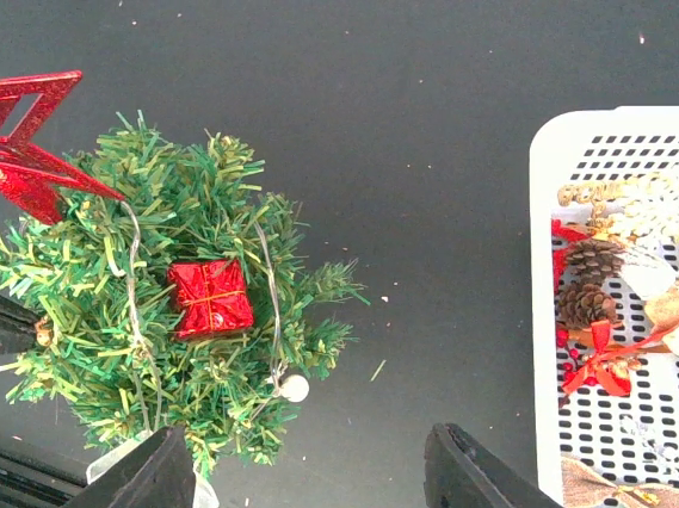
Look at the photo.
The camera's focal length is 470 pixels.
The remaining forward travel before the fingers are even with the red gift box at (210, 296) is 10.8 cm.
Horizontally, the red gift box is offset from the gripper to the left.
Seen from the wrist camera, the white bead is offset from the fingertips by 0.6 cm left.
